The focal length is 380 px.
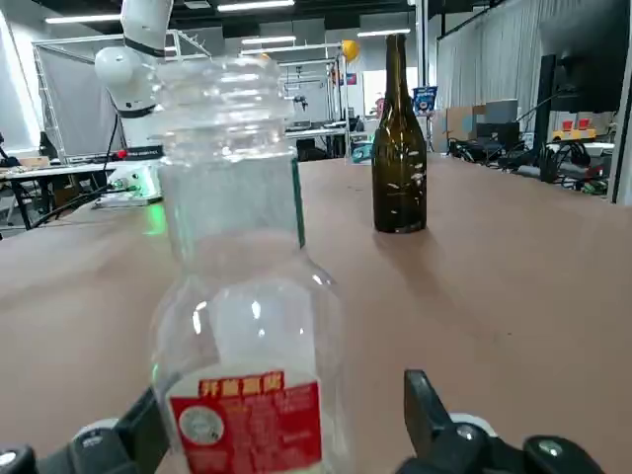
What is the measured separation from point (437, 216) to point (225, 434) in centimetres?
63.5

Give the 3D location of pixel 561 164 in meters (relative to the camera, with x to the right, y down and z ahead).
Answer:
(0.615, -0.187, 0.956)

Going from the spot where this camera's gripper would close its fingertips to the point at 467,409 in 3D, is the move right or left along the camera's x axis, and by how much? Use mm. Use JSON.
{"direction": "right", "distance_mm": 104}

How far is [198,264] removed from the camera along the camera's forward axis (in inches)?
4.19

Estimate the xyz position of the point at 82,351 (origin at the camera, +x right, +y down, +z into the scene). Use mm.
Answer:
(-215, 103, 348)

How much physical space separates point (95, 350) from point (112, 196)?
796 mm

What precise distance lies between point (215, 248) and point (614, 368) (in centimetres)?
29.9

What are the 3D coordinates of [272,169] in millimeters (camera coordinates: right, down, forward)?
(-12, -19, 103)

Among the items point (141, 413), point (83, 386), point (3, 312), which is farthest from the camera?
point (3, 312)

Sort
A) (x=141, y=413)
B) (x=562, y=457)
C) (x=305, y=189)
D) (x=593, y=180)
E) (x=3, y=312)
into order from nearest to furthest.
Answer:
(x=562, y=457) → (x=141, y=413) → (x=3, y=312) → (x=593, y=180) → (x=305, y=189)

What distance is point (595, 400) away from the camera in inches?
9.46

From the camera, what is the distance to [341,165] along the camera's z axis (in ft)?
5.048

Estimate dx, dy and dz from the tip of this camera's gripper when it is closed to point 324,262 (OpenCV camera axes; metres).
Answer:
(0.018, -0.023, 0.358)

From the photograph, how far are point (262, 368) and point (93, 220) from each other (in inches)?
37.41

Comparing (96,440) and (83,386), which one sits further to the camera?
(83,386)

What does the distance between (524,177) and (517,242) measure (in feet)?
1.809

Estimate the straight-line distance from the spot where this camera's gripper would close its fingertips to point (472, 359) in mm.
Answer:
188

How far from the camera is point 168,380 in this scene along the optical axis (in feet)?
0.348

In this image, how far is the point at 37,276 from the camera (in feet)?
1.817

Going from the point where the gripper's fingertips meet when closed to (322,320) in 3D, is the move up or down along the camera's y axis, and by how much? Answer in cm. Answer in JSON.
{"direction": "up", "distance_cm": 3.0}

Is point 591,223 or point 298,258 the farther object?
point 591,223

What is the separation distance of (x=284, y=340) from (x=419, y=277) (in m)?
0.357

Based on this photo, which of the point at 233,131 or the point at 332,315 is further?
the point at 332,315

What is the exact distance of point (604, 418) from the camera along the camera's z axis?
0.226 meters

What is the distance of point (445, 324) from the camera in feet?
1.116

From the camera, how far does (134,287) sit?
482 mm

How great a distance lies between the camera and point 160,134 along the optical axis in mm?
98
